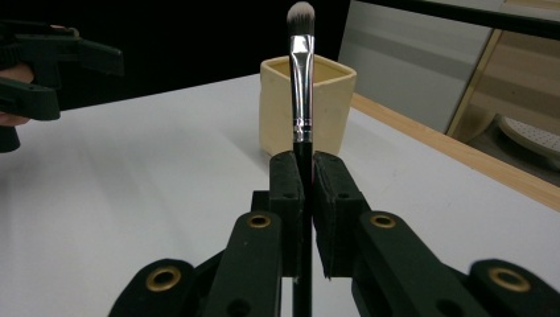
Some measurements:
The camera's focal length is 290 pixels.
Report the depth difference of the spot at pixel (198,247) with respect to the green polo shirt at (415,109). I'd need a view that shows the green polo shirt, and this one doesn't.
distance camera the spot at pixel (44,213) 25.9 centimetres
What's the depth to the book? I don't see a book.
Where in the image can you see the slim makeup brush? (301,79)
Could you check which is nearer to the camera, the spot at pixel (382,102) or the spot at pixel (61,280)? the spot at pixel (61,280)
